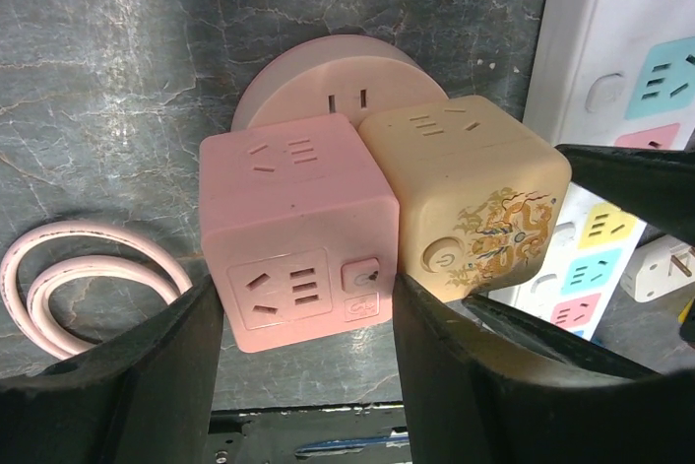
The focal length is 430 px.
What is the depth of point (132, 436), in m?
0.065
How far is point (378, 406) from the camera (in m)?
0.384
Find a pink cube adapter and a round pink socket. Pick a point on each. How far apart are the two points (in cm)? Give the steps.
Pink cube adapter: pixel (302, 228), depth ≈ 12.2 cm
Round pink socket: pixel (332, 79), depth ≈ 15.8 cm
Offset across the image ≈ 5.6 cm
Depth offset = 15.8 - 12.2 = 3.6 cm
Straight-line distance = √(offset across the image² + depth offset²) = √(5.6² + 3.6²) = 6.7 cm
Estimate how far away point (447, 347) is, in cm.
8.5
